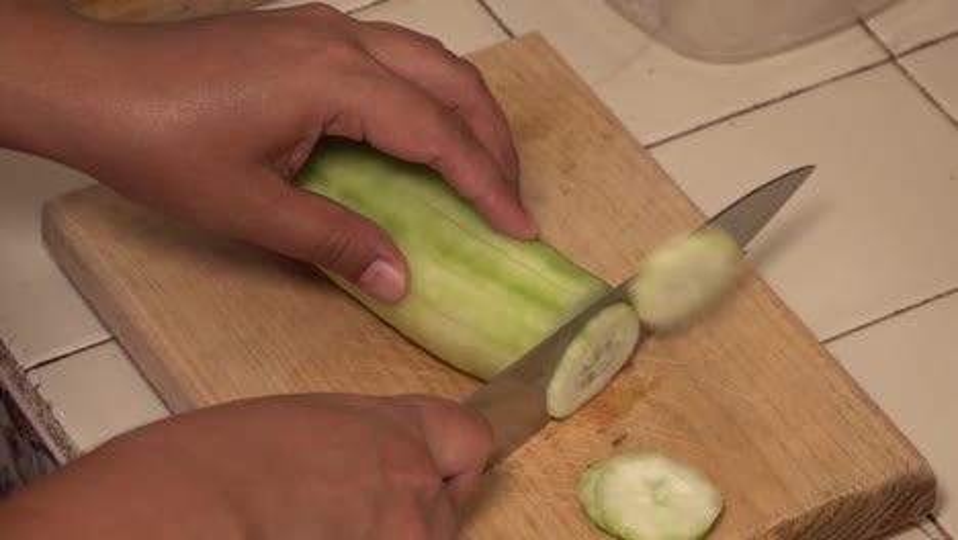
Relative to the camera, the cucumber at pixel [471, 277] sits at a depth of 113.2 cm.
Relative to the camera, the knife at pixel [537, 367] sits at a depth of 109.9 cm.
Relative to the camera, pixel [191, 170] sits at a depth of 110.7 cm.
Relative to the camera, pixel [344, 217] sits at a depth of 112.5 cm.
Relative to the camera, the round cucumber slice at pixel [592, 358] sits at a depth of 111.7 cm.
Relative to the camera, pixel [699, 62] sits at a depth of 133.8 cm.
